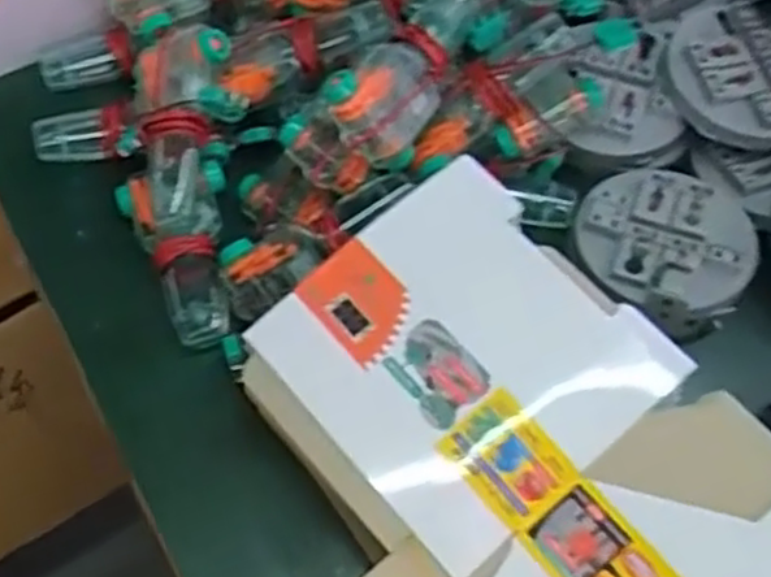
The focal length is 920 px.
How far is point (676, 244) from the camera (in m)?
0.541
